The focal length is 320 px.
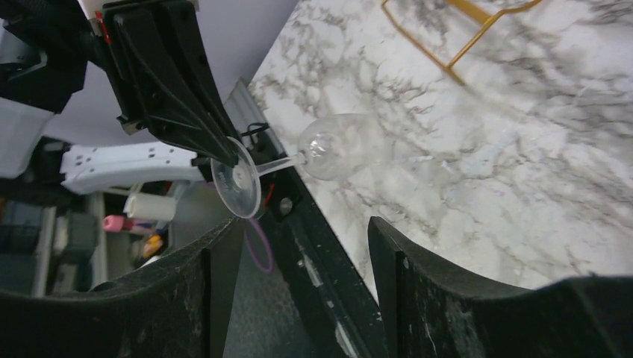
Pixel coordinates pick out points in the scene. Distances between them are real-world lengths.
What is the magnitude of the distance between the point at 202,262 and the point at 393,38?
456mm

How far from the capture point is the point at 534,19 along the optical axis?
0.334 metres

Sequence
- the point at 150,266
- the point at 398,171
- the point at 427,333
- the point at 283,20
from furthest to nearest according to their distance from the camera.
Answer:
the point at 283,20 > the point at 398,171 > the point at 150,266 > the point at 427,333

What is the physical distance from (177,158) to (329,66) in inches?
11.42

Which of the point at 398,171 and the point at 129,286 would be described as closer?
the point at 129,286

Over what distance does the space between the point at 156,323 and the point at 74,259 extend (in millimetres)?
2542

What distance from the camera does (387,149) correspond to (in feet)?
1.428

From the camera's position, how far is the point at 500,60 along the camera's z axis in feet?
1.151

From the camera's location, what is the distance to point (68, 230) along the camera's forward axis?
2.075 metres

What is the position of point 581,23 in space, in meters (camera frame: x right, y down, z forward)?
(0.250, -0.150, 0.304)

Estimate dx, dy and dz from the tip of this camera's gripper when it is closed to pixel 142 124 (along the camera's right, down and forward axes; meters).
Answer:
(-0.141, -0.066, 0.119)

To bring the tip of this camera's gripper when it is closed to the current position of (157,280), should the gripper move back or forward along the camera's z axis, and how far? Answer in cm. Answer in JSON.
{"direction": "back", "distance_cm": 7.3}

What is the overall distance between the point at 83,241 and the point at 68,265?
16.7cm

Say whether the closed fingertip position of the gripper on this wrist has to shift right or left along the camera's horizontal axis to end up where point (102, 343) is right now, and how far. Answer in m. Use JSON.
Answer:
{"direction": "left", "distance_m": 0.031}

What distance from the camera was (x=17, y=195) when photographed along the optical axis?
1.457 ft

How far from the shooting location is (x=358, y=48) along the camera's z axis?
1.666ft

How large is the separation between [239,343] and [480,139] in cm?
52.1

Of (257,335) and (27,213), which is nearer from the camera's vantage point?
(257,335)

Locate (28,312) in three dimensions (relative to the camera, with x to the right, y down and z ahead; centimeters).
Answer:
(-3.8, 1.7, 4.2)

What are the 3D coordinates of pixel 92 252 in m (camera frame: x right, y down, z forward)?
(-1.480, 0.469, 2.098)

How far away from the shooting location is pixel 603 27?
292 millimetres

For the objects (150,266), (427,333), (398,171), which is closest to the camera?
(427,333)

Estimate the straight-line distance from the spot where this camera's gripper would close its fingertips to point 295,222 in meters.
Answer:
0.392

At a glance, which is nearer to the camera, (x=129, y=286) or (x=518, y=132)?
(x=129, y=286)

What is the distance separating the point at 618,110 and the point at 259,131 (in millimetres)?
531

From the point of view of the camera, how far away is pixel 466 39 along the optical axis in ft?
1.254

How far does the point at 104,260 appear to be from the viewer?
6.845 ft
